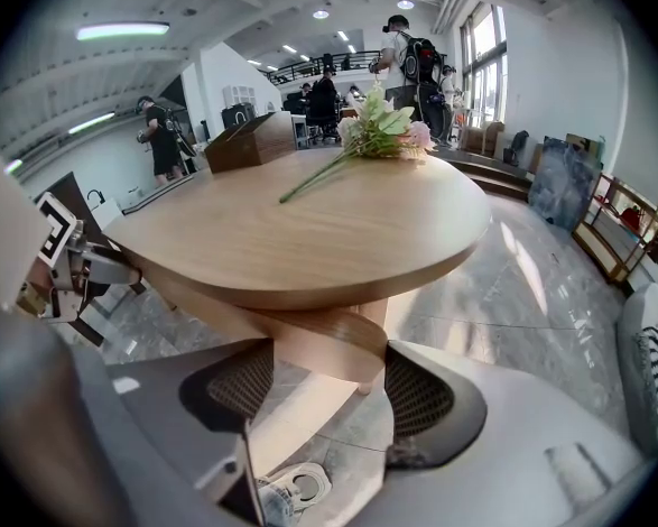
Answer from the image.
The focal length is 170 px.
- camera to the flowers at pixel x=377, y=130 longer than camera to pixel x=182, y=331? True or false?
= False.
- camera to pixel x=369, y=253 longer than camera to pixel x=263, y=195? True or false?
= False.
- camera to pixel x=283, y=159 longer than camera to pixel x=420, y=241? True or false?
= True.
